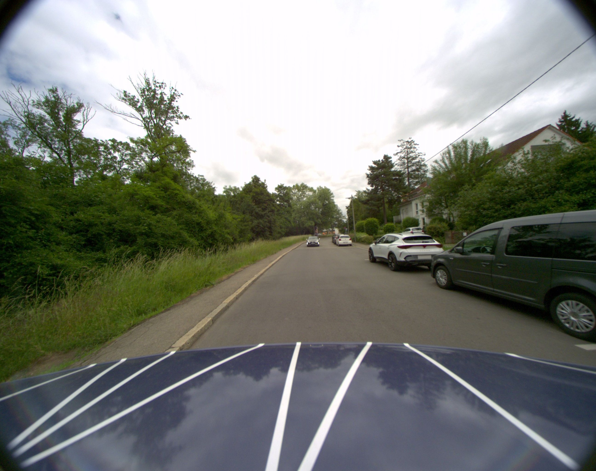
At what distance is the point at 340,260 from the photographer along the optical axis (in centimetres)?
1243

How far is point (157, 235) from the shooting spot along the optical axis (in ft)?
33.0

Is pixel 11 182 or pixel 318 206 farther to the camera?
pixel 318 206

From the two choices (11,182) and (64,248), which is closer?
(11,182)

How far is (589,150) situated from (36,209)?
19.4m

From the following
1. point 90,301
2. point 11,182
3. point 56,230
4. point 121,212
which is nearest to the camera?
point 90,301

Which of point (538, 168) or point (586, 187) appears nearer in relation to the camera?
point (586, 187)

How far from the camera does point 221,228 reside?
15.8 meters

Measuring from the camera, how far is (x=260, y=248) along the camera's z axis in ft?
60.2

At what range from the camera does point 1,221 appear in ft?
22.6

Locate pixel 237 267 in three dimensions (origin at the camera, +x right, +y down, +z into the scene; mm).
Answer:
(-3340, 1591, 11294)

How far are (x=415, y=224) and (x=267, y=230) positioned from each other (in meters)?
21.2

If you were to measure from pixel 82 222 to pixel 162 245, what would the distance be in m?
2.89

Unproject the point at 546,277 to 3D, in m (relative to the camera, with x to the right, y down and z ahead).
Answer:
(3.73, 0.59, 3.15)

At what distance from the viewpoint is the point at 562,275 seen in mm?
2977

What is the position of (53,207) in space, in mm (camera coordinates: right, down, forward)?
(-10085, -1237, 8570)

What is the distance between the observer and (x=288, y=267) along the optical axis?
10983 millimetres

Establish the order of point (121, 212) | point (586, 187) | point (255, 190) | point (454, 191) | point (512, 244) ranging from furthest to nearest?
point (255, 190)
point (454, 191)
point (121, 212)
point (586, 187)
point (512, 244)

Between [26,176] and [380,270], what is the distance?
12.4 metres

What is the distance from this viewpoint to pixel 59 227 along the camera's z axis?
8573mm

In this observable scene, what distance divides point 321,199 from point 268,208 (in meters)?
46.7

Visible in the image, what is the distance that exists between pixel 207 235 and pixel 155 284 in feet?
26.4

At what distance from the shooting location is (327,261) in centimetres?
1207
